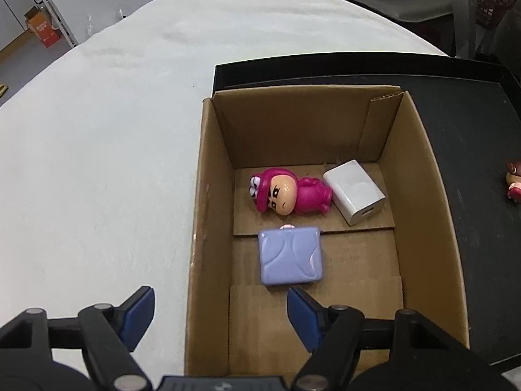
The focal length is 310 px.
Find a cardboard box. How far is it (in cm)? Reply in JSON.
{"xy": [430, 207], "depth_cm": 16.3}
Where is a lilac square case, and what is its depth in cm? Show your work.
Pixel: (290, 261)
Opposite edges: (259, 256), (321, 252)
Apparent span = √((321 - 259)² + (256 - 252)²) = 62 px
Actual span ≈ 4.2 cm
Depth = focal length × actual span / apparent span = 310 × 4.2 / 62 = 21.0 cm
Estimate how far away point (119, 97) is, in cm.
40.2
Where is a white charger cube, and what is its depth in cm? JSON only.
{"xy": [355, 192], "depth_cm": 23.0}
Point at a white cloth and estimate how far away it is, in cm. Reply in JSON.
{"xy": [66, 173], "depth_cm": 35.9}
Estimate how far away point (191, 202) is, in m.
0.30
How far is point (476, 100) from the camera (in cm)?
26.9
